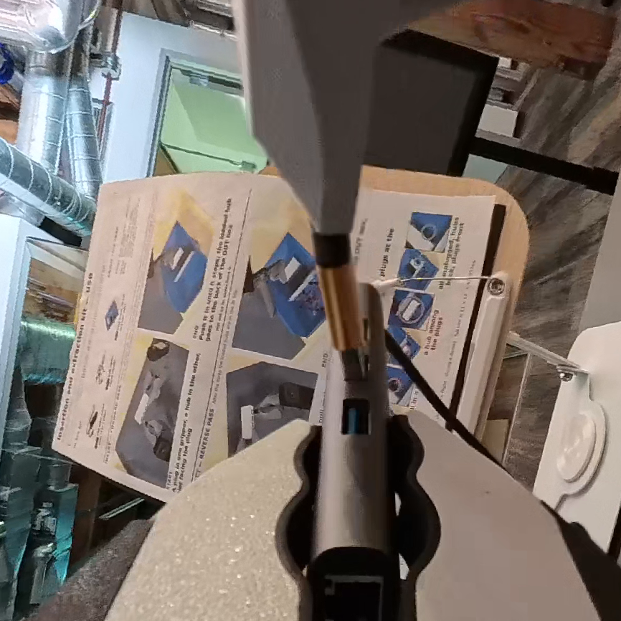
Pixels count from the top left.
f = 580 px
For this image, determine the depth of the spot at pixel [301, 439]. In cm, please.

roughly 11.3 cm

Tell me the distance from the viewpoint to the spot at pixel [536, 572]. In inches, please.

roughly 2.9 in

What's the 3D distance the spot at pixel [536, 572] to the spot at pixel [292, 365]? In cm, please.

roughly 39.7 cm

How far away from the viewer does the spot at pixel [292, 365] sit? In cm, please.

roughly 46.9 cm

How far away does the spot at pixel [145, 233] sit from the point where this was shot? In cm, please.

roughly 58.9 cm

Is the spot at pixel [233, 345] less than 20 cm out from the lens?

nope

